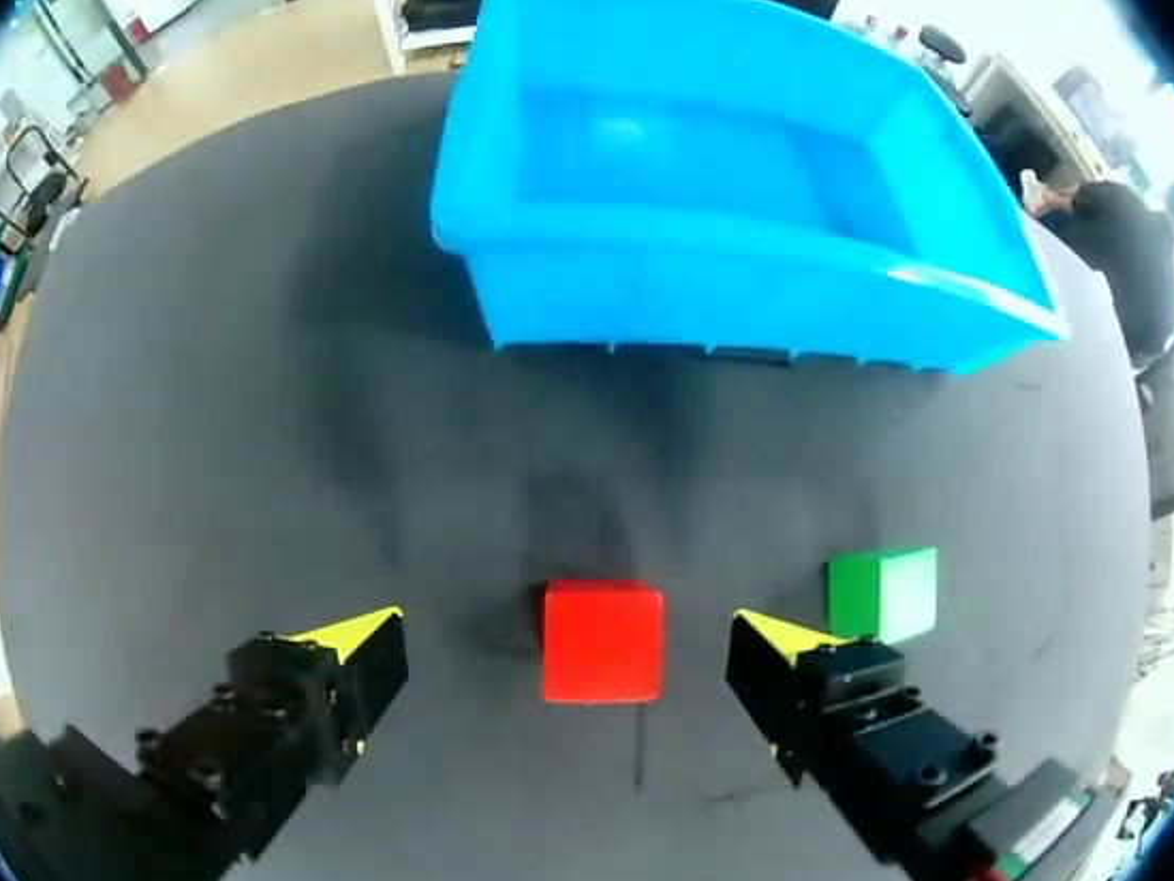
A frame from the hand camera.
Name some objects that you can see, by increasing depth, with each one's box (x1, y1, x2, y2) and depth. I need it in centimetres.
- red cube: [541, 579, 663, 706], 10.3 cm
- green cube: [828, 547, 937, 646], 10.6 cm

